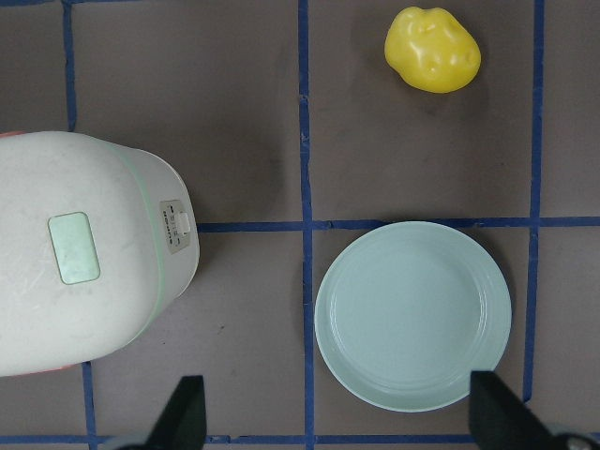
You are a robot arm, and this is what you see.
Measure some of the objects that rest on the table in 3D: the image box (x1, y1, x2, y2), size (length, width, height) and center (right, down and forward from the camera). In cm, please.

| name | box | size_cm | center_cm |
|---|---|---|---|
| yellow plastic vegetable | [384, 7, 481, 93] | [9.0, 6.6, 4.9] | [12.4, -16.5, 42.0] |

